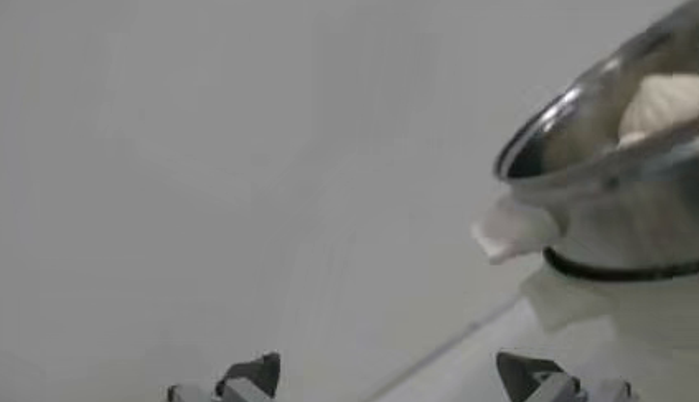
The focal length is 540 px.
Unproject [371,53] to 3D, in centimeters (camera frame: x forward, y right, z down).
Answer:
(66.2, 2.7, -17.6)

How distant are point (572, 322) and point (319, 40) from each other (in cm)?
45.2

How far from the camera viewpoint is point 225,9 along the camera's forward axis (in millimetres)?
647

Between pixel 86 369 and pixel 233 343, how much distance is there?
0.194 meters

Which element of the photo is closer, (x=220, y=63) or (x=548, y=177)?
(x=548, y=177)

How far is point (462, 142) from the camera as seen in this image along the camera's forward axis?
2.246 feet

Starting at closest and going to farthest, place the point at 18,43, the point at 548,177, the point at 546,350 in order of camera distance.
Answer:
the point at 548,177
the point at 546,350
the point at 18,43

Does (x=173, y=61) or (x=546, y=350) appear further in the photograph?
(x=173, y=61)

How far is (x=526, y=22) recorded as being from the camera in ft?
2.179

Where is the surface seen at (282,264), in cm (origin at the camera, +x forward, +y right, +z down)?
(69.4, -8.6, 8.2)

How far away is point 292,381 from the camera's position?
72.1cm

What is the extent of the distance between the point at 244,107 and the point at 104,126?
0.168 m

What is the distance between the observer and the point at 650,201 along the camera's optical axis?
252 mm

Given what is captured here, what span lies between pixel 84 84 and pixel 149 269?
0.763ft

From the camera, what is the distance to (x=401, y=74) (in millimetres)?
668

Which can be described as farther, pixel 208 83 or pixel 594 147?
pixel 208 83

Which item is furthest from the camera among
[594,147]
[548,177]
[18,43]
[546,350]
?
[18,43]

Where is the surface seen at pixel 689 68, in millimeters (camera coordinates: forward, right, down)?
(433, 273, -106)

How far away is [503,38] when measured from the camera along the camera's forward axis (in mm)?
667

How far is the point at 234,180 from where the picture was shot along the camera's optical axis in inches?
26.56

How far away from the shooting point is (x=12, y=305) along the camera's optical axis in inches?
26.76

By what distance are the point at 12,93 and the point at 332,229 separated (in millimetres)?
410

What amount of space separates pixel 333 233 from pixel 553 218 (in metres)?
0.404
